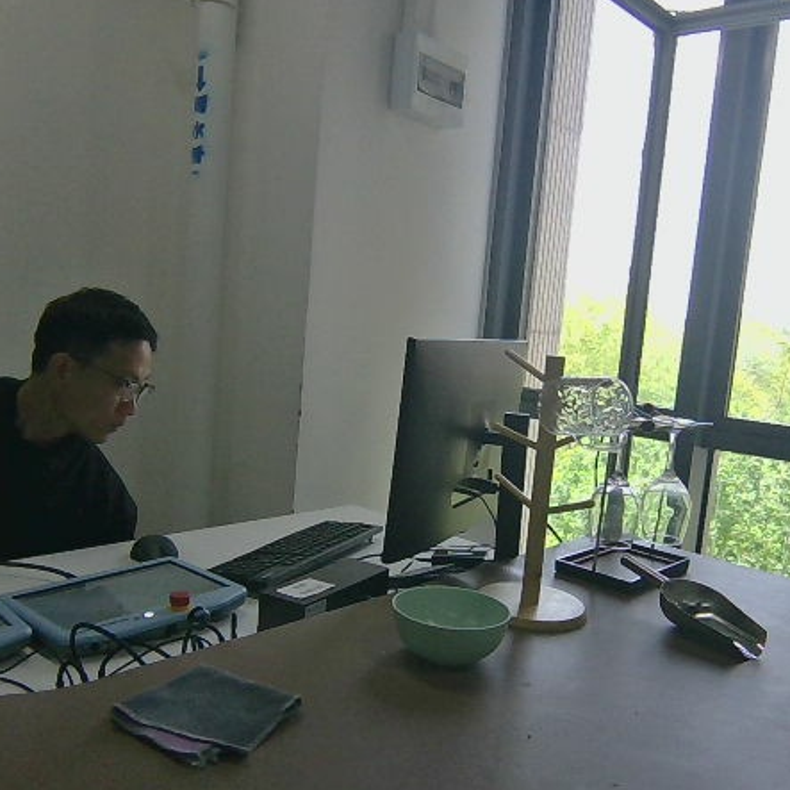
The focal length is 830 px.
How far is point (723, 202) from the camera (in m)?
2.691
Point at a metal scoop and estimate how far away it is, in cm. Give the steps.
Position in the image: (691, 605)
Opposite edges: (620, 558), (761, 652)
Apparent span = √((761 - 620)² + (652 - 558)²) = 169 px
True span ≈ 23.3 cm
Distance = focal length × true span / apparent span = 830 × 23.3 / 169 = 114.4 cm
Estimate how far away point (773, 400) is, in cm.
268.9
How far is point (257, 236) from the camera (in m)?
2.567
